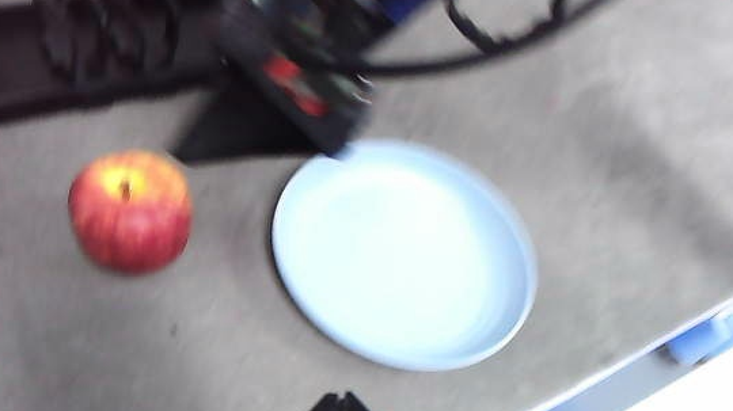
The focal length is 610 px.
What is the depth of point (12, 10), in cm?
48.5
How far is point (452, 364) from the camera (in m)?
0.41
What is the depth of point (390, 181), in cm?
50.0
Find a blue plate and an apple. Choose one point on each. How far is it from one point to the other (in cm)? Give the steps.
Blue plate: pixel (405, 257), depth: about 46.6 cm
Apple: pixel (130, 206), depth: about 36.7 cm
Difference across the image: about 17.5 cm
Depth difference = 46.6 - 36.7 = 9.9 cm
Distance = sqrt(difference across the image^2 + depth difference^2) = sqrt(17.5^2 + 9.9^2) = 20.1 cm
